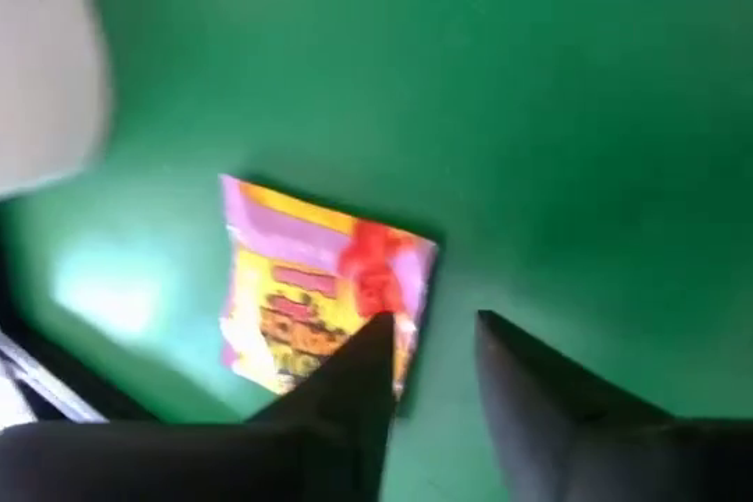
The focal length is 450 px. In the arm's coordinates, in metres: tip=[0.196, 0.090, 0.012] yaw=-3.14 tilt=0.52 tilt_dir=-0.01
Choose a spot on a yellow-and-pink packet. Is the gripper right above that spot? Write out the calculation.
Yellow-and-pink packet: pixel (320, 285)
Spot straight below the gripper: (475, 298)
Offset right in the image ≈ -0.052 m
Offset up in the image ≈ -0.005 m, after correcting for the viewing angle (in raw pixels, the point is above the landing spot)
Image right, in the arm's axes = (cos(yaw), sin(yaw)) = (cos(-3.14), sin(-3.14)) = (-1.000, -0.002)
Image up, in the arm's axes = (-sin(yaw), cos(yaw)) = (0.002, -1.000)
Move = offset right × image right + offset up × image up = -0.052 × (-1.000, -0.002) + (-0.005) × (0.002, -1.000) = (0.052, 0.005) m
Goal = tip + move = (0.196, 0.090) + (0.052, 0.005) = (0.248, 0.095) m
Length of the move = √(0.052² + 0.005²) = 0.052 m
Lined up (within 0.02 m)? 0.052 ≥ 0.02, so no
